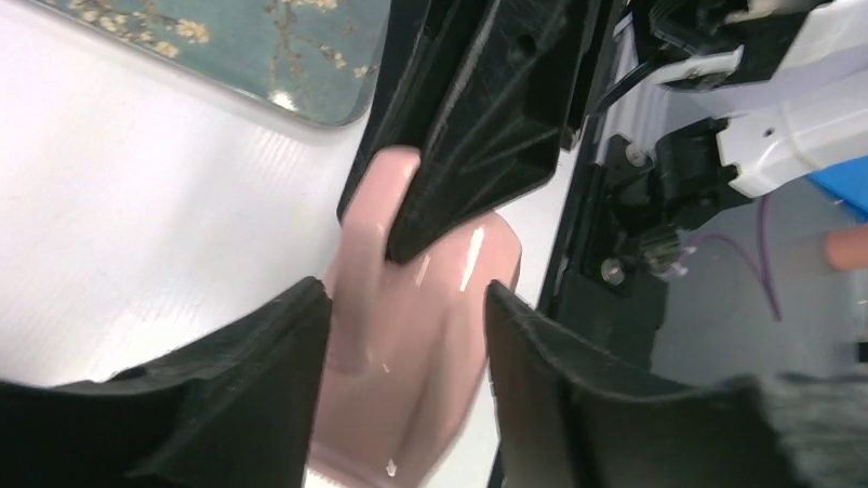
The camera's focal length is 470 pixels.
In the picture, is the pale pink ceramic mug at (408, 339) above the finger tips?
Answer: no
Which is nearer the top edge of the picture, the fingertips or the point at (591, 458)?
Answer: the fingertips
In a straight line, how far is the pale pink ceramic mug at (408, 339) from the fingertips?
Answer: 1.9 cm
